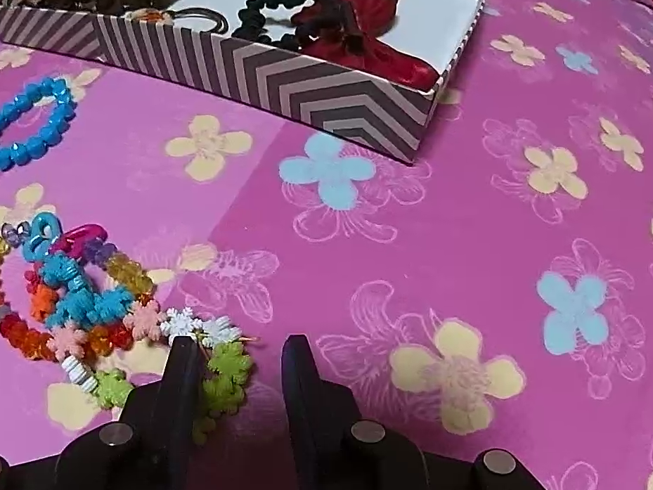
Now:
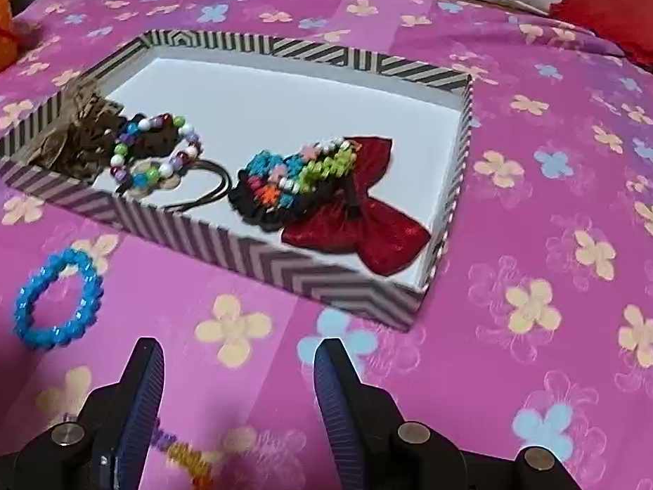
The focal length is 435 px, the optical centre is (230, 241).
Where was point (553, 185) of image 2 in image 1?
[575, 75]
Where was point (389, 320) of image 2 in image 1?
[389, 145]
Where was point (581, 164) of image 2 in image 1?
[605, 68]
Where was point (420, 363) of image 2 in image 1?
[426, 199]
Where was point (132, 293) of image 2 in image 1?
[105, 115]
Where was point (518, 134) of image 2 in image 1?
[539, 29]
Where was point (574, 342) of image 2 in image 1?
[603, 219]
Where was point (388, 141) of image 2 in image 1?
out of view
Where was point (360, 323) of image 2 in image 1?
[356, 150]
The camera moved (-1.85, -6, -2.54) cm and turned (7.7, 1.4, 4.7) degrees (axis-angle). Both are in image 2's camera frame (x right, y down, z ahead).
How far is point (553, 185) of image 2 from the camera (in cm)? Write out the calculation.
In image 1: (575, 75)
Lens distortion: too large to triangulate
Depth by eye ≈ 25.4 cm
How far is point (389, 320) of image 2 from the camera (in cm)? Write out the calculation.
In image 1: (389, 145)
Lens distortion: too large to triangulate
Depth by eye ≈ 19.9 cm
